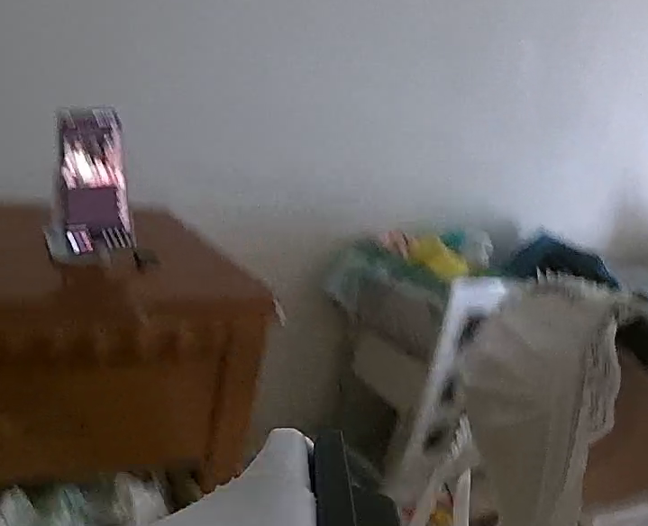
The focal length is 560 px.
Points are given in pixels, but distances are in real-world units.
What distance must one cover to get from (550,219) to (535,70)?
43.9 cm

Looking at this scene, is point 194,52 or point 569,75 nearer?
point 194,52

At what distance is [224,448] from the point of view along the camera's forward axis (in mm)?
628

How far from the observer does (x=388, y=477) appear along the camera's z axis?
102.3cm

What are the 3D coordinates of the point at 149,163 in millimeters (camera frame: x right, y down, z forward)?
(-278, -163, 848)

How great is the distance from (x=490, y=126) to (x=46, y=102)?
956 millimetres

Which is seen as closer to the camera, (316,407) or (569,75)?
(316,407)

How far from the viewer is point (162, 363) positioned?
55.1 cm

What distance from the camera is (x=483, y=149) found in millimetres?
1254

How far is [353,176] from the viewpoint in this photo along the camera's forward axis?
3.528 feet

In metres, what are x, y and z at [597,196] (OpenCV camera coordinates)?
(0.879, -0.224, 1.618)

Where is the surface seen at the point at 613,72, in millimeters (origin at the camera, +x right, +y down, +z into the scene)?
(890, -599, 1469)

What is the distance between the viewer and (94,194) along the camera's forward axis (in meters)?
0.568

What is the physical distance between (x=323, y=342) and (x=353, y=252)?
0.691 ft

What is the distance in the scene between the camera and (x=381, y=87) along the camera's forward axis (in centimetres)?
104.2

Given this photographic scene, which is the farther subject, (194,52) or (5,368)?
(194,52)

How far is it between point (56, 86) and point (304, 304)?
628 millimetres

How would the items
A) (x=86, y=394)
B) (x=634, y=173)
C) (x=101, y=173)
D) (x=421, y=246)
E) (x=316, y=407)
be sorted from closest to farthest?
1. (x=86, y=394)
2. (x=101, y=173)
3. (x=421, y=246)
4. (x=316, y=407)
5. (x=634, y=173)

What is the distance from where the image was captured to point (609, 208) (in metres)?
1.680

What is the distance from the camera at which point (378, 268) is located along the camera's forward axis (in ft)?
3.374

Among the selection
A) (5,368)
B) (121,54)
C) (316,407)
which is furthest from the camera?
(316,407)

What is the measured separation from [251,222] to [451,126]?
50.5 centimetres

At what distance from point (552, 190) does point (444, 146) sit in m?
0.473
